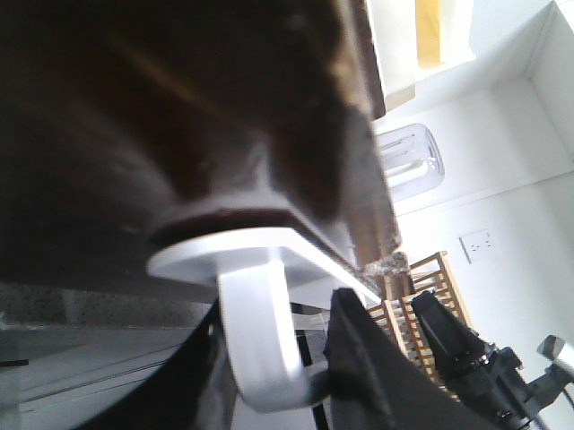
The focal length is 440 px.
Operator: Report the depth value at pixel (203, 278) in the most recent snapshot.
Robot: Approximately 95 mm.
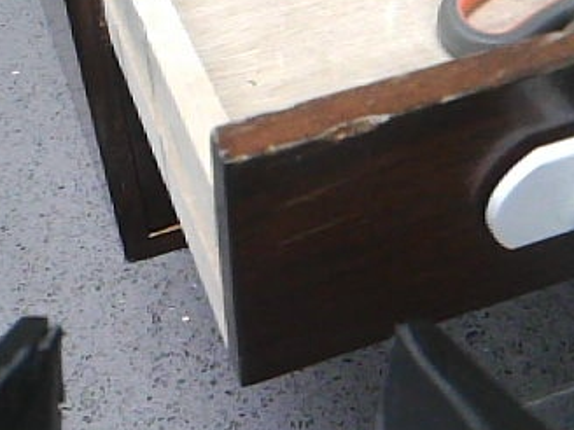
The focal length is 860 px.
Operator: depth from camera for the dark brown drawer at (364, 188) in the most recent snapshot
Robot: I'd say 166 mm.
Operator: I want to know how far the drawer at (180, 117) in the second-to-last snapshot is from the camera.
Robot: 50 mm or so.
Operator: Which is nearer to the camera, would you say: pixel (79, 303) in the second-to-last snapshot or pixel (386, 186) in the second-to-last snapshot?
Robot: Pretty sure it's pixel (386, 186) in the second-to-last snapshot.
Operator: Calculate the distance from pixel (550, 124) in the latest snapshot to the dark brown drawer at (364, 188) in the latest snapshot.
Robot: Close to 39 mm.
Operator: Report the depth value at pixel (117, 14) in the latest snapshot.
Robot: It's 251 mm away.
